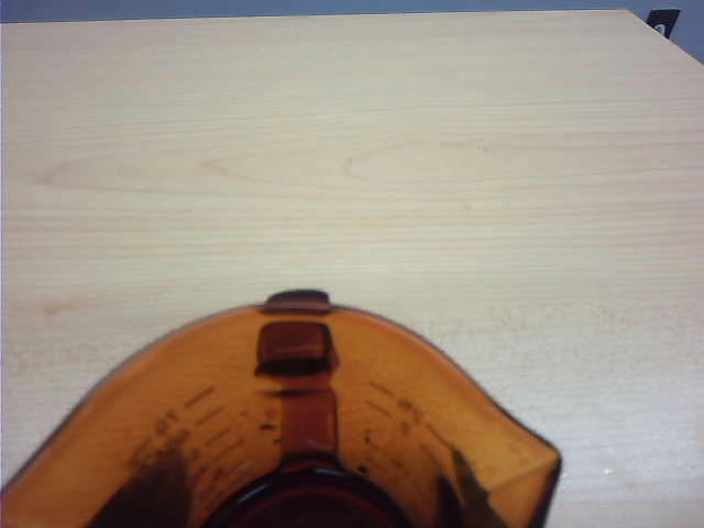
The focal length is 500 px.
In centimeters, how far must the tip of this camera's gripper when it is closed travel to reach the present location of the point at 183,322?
7.7

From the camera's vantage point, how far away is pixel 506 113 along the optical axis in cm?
25.5

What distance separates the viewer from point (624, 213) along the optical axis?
0.196 m

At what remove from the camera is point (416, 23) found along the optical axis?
0.346 meters

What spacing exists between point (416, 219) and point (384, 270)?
3.1 cm

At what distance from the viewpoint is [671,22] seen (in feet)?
4.767

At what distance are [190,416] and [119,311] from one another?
0.316ft

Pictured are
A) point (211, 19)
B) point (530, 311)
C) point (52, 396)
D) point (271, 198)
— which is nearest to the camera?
point (52, 396)

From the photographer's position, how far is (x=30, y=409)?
0.438ft

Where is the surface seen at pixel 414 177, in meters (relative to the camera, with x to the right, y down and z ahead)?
(0.024, -0.036, 0.213)

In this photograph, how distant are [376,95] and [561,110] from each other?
0.096 metres

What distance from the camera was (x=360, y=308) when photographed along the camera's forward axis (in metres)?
0.160

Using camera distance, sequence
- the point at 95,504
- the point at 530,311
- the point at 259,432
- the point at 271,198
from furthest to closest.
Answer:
the point at 271,198, the point at 530,311, the point at 259,432, the point at 95,504

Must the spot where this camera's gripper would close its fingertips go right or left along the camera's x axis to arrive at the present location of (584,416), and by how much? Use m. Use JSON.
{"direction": "right", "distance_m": 0.069}

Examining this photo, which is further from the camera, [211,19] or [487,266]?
[211,19]

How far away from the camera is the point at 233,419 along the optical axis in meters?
0.082

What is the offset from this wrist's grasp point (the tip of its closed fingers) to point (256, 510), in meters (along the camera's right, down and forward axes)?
(-0.010, 0.009, -0.003)

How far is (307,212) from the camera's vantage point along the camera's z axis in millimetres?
195

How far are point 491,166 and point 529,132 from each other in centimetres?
3.8

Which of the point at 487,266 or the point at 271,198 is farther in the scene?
the point at 271,198

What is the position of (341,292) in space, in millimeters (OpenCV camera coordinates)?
(-6, 10, 165)

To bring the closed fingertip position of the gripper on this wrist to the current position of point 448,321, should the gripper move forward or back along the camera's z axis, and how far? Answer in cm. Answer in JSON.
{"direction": "forward", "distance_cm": 6.1}

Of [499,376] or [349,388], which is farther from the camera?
[499,376]

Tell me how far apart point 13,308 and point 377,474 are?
13.4 centimetres

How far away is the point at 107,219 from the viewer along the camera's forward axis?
192 millimetres

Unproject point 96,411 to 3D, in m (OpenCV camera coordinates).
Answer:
(-0.034, 0.020, 0.066)

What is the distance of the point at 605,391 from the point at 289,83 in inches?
8.74
